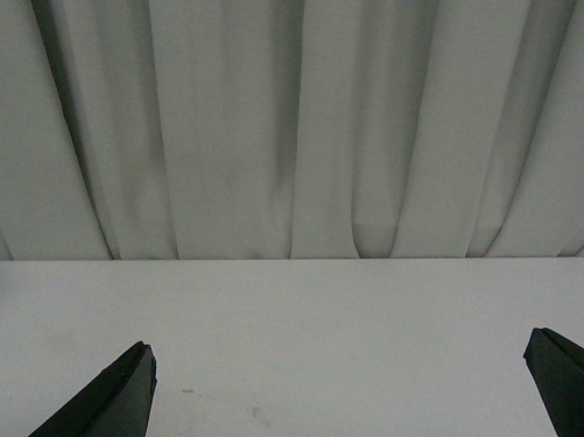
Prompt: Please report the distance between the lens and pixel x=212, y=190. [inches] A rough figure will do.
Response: 21

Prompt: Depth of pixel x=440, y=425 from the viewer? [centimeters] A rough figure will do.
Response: 38

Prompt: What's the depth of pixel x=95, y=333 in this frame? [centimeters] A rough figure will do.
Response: 48

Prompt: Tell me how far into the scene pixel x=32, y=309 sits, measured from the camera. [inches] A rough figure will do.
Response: 20

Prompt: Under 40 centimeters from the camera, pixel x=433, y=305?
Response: no

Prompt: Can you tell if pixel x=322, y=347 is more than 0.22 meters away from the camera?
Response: yes

